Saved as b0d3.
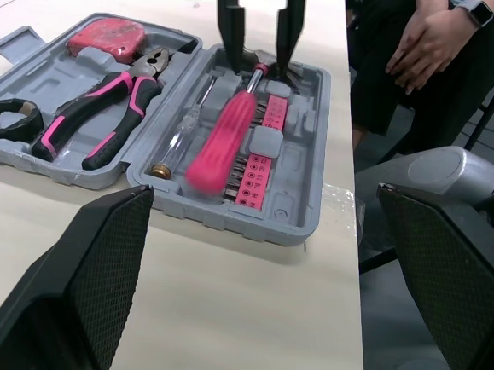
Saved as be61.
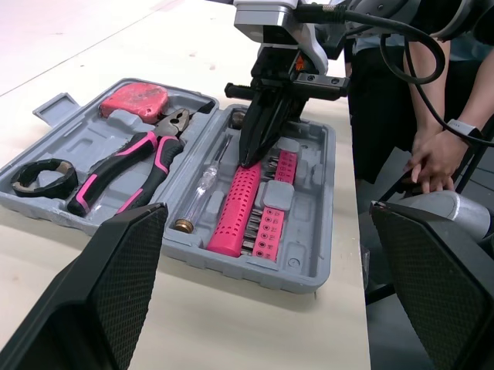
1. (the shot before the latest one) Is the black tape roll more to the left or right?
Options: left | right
left
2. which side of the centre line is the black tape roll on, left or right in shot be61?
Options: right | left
left
